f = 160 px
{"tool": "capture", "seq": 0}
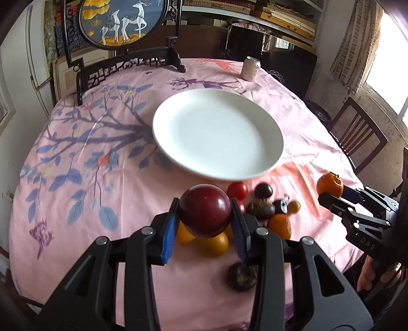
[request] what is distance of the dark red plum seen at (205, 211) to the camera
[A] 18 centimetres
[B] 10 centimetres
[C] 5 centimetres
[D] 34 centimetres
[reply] B
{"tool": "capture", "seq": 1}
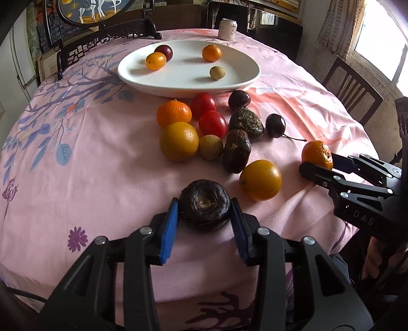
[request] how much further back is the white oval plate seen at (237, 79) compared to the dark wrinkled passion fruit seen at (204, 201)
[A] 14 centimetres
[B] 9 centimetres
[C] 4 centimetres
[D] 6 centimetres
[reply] A
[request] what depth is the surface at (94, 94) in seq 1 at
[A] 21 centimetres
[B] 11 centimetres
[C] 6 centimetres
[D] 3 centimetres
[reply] A
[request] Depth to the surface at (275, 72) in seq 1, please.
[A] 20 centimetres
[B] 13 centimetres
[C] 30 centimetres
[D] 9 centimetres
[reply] C
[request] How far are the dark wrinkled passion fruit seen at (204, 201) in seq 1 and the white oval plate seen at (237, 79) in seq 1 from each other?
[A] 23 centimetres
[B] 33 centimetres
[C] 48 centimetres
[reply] A
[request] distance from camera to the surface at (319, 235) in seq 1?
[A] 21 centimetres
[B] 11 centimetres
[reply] B
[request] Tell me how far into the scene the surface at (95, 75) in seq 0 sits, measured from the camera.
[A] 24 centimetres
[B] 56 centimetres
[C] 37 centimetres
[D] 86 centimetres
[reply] C
